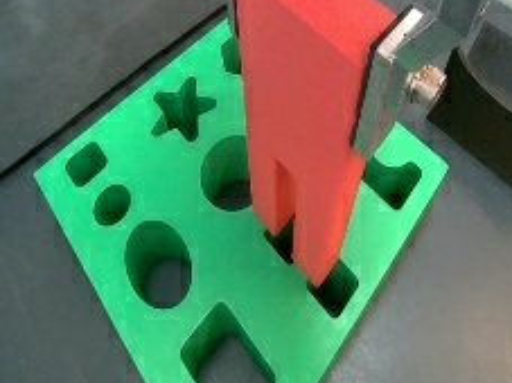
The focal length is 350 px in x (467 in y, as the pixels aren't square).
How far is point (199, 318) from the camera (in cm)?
22.2
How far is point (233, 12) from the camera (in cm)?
15.1
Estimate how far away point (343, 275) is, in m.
0.25
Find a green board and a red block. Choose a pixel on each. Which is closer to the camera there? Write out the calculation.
Green board: pixel (140, 190), depth ≈ 26.5 cm
Red block: pixel (307, 32), depth ≈ 12.2 cm
Comparison: 12.2 < 26.5
Closer to the camera: red block
